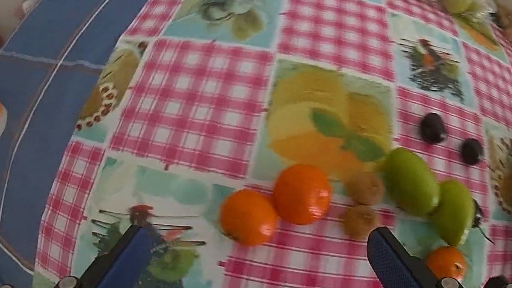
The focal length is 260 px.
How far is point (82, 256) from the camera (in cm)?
16.2
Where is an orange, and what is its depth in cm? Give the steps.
Position in the image: (301, 193)
Endpoints: (296, 224), (306, 164)
Size in pixels = √((306 − 296)² + (224 − 164)²) = 61 px
True size ≈ 3.8 cm
Depth = focal length × true size ÷ size in pixels = 260 × 3.8 ÷ 61 = 16.2 cm
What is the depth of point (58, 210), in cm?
17.4
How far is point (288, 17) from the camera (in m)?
0.252
